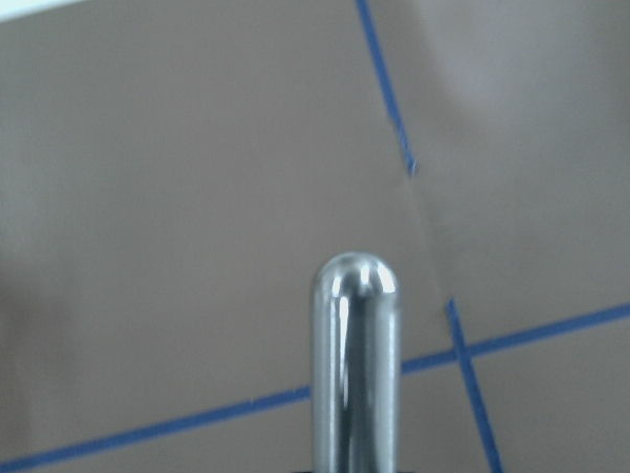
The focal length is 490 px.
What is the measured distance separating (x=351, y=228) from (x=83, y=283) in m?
0.21

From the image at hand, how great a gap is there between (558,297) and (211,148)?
0.29 meters

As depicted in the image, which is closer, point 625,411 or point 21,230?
point 625,411

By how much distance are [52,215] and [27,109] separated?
98mm

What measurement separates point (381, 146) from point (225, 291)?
169 mm

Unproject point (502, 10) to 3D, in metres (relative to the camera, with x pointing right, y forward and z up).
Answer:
(0.158, 0.411, 0.190)

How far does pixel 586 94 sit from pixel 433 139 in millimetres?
130

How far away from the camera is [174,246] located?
15.21 inches

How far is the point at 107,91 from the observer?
415 millimetres

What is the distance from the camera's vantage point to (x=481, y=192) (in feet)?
1.26

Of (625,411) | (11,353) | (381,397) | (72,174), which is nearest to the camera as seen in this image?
(381,397)

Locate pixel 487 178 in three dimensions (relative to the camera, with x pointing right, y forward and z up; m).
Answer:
(0.135, 0.385, 0.045)

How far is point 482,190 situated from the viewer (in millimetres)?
383

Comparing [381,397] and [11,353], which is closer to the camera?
[381,397]

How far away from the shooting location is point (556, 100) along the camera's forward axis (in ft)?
1.29

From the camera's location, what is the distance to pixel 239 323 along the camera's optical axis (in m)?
0.37

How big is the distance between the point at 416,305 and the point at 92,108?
310mm

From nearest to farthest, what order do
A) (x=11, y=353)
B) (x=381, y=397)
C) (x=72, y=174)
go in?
(x=381, y=397)
(x=11, y=353)
(x=72, y=174)

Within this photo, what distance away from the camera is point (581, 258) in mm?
369

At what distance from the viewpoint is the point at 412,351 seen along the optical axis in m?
0.36

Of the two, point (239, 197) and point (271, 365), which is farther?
point (239, 197)

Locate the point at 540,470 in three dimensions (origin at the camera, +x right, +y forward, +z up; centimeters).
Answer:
(15.8, 34.1, -16.4)

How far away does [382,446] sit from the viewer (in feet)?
0.36
